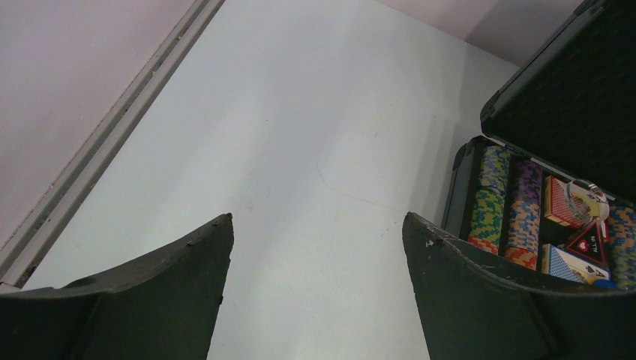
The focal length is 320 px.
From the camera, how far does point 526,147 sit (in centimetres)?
45.7

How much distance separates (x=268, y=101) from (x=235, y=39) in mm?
119

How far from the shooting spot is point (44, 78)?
324mm

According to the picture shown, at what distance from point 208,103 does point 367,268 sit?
302 millimetres

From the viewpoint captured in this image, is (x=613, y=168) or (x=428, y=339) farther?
(x=613, y=168)

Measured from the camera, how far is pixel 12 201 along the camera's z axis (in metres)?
0.332

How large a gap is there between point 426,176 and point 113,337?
0.455 m

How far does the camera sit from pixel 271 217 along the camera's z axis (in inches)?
15.60

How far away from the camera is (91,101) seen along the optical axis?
0.389m

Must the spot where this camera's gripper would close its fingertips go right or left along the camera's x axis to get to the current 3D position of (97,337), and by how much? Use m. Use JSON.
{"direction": "left", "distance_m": 0.040}

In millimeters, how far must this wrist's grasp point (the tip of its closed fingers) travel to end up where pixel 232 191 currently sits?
270

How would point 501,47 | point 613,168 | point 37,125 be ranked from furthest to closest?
1. point 501,47
2. point 613,168
3. point 37,125

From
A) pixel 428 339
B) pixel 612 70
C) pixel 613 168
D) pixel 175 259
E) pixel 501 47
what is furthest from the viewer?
pixel 501 47

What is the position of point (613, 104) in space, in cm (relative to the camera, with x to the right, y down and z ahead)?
(35.3, -9.1, 38.5)

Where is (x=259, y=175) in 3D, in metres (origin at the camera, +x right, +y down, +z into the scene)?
(-0.078, -0.006, 0.412)

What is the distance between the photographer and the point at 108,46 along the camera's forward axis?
38.7cm

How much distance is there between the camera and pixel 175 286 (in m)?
0.090

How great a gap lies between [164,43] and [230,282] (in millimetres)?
362

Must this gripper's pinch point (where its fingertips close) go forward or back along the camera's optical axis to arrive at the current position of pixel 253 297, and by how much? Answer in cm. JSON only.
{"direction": "forward", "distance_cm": 20.8}

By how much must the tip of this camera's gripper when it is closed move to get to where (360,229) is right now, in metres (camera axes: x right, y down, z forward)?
(0.053, 0.044, 0.268)

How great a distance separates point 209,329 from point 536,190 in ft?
1.487

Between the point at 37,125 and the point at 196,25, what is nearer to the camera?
the point at 37,125

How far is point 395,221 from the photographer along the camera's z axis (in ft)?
1.423

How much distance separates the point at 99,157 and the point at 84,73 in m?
0.098

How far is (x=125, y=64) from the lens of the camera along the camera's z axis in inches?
16.68

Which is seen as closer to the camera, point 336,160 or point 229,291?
point 229,291

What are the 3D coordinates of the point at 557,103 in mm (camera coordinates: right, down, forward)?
(296, -96, 398)
